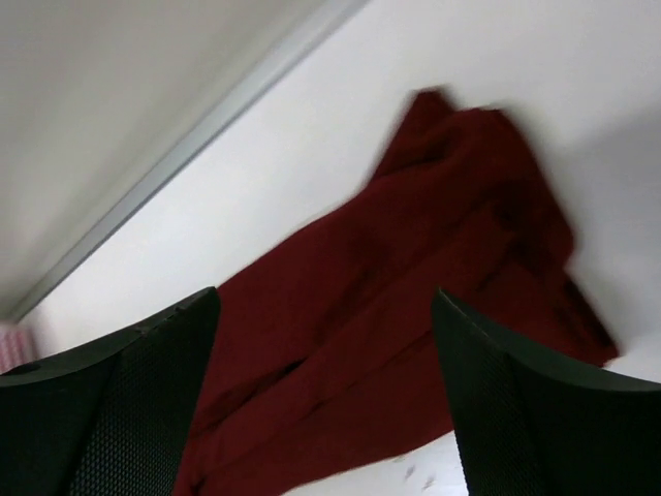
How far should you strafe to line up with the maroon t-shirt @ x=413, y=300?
5.0 cm to the right
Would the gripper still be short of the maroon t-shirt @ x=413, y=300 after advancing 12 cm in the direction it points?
no
